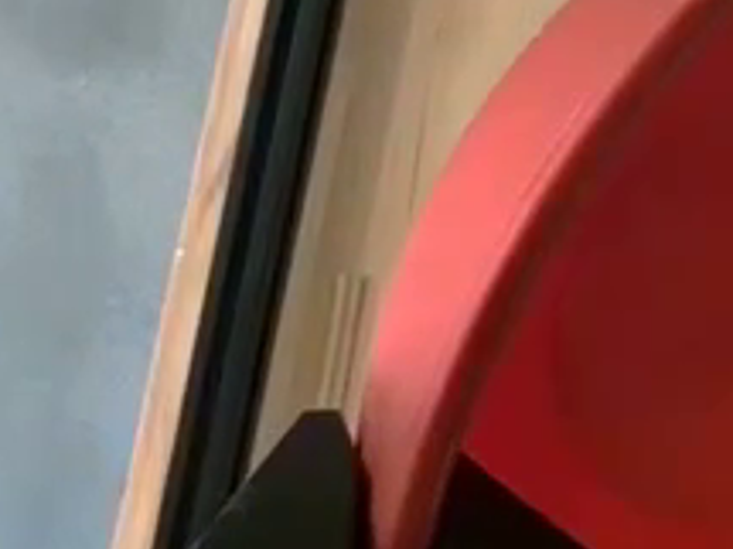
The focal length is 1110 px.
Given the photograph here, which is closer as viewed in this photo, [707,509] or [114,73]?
[707,509]

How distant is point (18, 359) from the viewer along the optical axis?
56.65 inches

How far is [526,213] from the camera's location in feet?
0.253

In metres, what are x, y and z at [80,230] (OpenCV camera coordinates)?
(-0.378, -0.058, 1.430)

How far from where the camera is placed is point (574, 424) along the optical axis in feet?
0.440

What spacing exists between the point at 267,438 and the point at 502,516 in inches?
11.58

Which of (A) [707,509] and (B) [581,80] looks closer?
(B) [581,80]

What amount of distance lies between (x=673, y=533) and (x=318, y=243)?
24.2 centimetres

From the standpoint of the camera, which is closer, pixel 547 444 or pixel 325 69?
pixel 547 444

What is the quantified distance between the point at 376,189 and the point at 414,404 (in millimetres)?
290

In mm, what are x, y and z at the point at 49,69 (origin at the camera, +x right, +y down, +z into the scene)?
(-436, -281, 1487)

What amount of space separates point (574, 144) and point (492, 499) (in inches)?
1.09

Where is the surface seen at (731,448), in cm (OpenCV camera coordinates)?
(4.6, 2.2, 14.3)

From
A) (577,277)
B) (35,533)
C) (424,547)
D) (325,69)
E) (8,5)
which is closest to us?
(424,547)

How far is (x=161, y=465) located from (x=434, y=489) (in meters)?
0.304

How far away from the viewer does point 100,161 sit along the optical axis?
1433 millimetres

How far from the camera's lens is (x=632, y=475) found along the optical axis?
14.0 cm

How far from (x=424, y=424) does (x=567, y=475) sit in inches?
2.44

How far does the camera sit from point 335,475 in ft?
0.289

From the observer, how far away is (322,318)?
1.217 feet

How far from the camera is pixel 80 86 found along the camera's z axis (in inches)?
57.58

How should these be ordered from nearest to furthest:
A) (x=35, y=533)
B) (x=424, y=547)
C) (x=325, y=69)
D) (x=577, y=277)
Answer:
(x=424, y=547) → (x=577, y=277) → (x=325, y=69) → (x=35, y=533)

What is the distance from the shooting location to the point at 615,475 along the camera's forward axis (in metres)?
0.139
